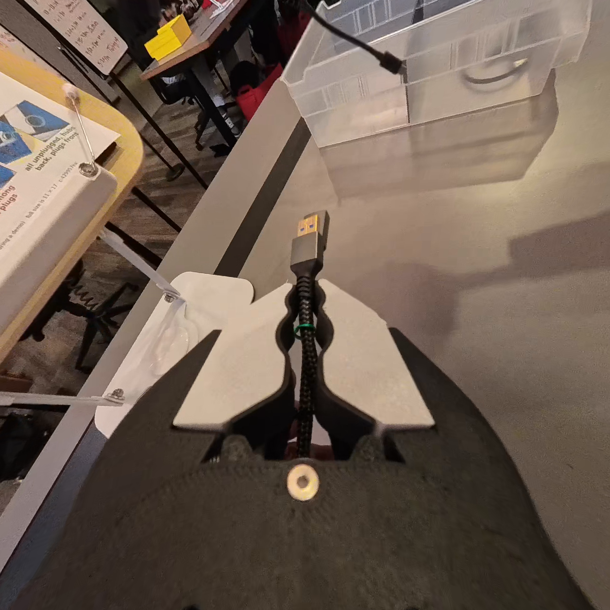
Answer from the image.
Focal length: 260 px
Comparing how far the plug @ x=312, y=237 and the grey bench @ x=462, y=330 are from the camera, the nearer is the plug.
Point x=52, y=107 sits 20.1cm from the camera.
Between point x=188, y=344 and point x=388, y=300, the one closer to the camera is point x=388, y=300.
